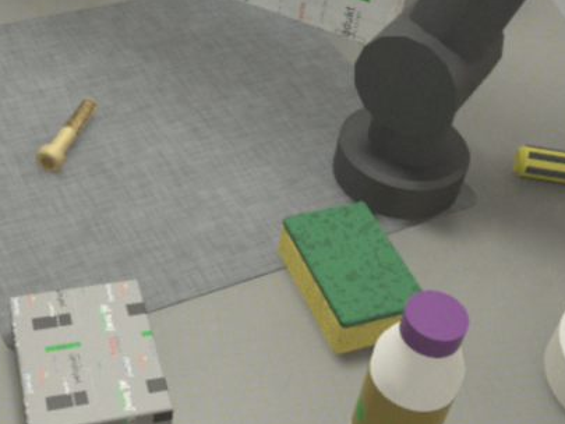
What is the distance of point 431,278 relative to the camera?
625 mm

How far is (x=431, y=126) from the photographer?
0.60 m

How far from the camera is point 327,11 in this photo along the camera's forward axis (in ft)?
2.63

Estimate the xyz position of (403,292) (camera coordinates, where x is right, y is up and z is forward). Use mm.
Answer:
(70, -47, 569)

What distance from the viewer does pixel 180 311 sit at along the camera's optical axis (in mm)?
576

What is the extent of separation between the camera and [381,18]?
30.90 inches

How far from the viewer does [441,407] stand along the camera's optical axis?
0.47 meters

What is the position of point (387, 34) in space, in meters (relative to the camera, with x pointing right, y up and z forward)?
(0.063, 0.107, 0.581)

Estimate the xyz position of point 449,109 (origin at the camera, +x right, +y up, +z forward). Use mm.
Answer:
(100, 62, 584)

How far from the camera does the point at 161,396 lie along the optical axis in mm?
495

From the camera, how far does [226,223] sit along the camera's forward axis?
2.072ft

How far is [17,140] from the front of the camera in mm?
661
